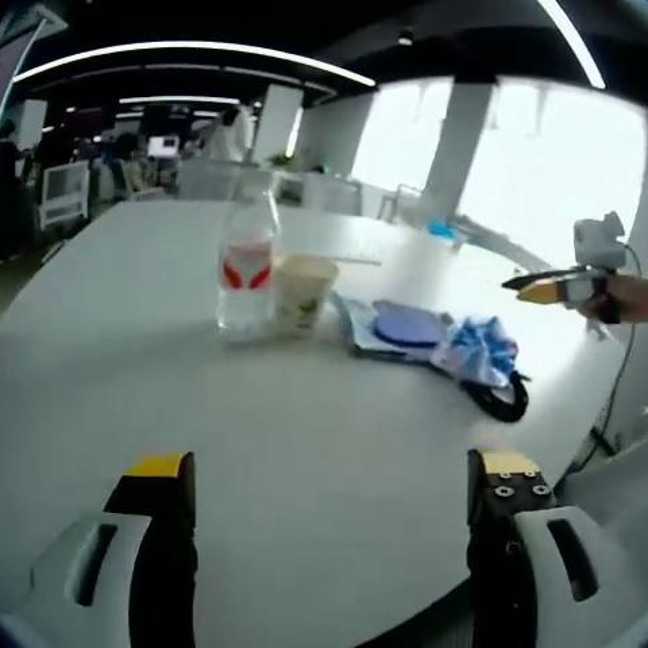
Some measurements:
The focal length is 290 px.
Question: Looking at the picture, what's the actual width of the paper cup?
a. 5.4 cm
b. 8.2 cm
Answer: a

